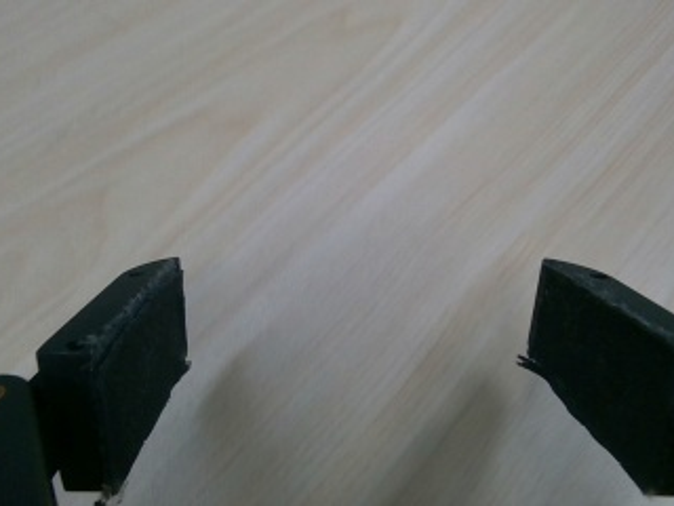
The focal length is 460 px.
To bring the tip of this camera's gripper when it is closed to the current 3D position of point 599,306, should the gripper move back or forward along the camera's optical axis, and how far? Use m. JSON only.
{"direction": "back", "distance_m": 0.034}

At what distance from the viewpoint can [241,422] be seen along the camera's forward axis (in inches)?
4.39

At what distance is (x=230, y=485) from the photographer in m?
0.105

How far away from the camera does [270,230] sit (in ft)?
0.455

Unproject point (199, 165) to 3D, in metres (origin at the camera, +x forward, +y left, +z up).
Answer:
(0.151, 0.046, 0.029)

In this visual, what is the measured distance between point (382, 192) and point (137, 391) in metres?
0.095

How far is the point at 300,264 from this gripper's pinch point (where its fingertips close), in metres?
0.025

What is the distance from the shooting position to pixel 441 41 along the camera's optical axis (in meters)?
0.181

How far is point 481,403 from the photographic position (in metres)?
0.113

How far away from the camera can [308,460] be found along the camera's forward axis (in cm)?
10.7

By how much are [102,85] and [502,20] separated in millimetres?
161

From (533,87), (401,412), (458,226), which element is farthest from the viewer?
(533,87)

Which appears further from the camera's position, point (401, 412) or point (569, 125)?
point (569, 125)

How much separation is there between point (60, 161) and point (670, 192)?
19.9 cm

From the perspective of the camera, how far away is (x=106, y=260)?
0.134 meters

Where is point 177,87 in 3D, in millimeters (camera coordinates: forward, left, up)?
(171, 60, 63)

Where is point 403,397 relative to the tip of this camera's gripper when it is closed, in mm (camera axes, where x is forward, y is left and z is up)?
(1, -12, -28)

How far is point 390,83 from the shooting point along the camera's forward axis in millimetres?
170

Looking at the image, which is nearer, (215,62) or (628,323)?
(628,323)

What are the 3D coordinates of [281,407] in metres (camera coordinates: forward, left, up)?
(0.113, 0.014, -0.039)

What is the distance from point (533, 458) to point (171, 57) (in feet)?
0.600

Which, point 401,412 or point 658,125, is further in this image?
point 658,125

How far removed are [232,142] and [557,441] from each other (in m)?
0.130

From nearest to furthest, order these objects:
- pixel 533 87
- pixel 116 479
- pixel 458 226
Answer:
pixel 116 479 → pixel 458 226 → pixel 533 87

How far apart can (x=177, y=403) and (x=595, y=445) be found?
101 millimetres

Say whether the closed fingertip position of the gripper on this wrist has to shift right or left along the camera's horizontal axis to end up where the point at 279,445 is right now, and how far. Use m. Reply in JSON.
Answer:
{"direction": "left", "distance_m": 0.019}

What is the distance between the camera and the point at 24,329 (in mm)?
123
